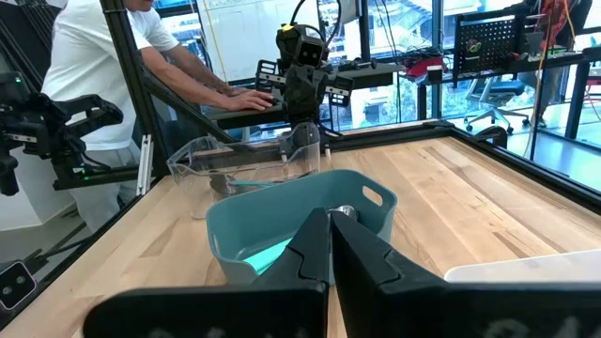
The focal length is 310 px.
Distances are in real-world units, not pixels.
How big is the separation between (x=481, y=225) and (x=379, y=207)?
14.4cm

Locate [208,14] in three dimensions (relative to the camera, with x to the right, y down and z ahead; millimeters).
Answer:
(-935, -1481, 2900)

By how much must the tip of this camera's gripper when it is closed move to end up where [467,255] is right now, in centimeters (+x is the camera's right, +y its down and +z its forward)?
(17.5, 8.2, 24.1)

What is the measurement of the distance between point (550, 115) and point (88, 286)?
420.2 cm

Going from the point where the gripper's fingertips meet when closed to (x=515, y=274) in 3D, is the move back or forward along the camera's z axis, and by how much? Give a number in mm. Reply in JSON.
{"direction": "forward", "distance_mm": 122}

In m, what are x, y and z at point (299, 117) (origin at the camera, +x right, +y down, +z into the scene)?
(-0.017, -0.121, 0.724)

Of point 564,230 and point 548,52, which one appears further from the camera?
point 548,52

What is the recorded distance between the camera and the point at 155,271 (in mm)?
397

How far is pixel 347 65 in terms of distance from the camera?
119.1 centimetres

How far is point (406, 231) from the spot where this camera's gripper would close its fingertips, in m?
0.333

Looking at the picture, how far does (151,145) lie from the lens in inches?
28.44

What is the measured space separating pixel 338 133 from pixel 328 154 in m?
0.112

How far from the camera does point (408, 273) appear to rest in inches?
2.46

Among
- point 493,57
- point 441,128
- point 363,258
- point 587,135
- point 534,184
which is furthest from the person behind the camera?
point 587,135

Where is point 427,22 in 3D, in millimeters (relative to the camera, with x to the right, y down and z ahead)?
(1356, -1642, 3379)

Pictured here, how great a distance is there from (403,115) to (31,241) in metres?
3.203

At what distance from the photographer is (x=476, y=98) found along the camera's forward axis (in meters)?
3.462

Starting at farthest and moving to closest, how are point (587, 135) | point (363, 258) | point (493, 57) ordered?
point (587, 135), point (493, 57), point (363, 258)

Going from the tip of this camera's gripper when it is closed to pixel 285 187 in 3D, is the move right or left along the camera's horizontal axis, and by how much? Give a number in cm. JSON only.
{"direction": "left", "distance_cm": 3.8}

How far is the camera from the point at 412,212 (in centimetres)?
45.1

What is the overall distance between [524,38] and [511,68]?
211 millimetres

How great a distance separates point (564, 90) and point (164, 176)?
419.9 centimetres

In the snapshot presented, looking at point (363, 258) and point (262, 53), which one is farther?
point (262, 53)

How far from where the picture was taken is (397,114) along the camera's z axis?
280.7 centimetres

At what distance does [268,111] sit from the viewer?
110.1 cm

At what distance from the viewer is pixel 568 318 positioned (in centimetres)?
3.6

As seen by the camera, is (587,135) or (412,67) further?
(587,135)
